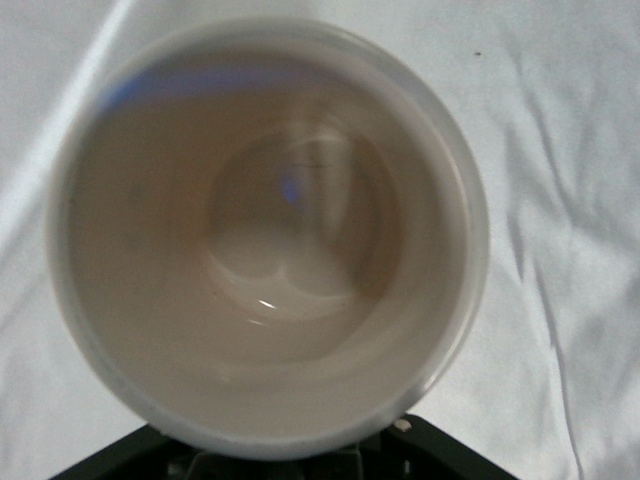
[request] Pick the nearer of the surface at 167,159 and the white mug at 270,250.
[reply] the surface at 167,159
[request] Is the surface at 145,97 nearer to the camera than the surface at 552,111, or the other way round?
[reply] the surface at 145,97
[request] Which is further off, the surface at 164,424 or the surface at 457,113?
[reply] the surface at 457,113
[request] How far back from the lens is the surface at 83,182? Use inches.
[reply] around 3.7 inches
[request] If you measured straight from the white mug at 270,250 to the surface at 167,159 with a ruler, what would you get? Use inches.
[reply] around 2.2 inches
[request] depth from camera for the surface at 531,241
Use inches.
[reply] around 8.8 inches
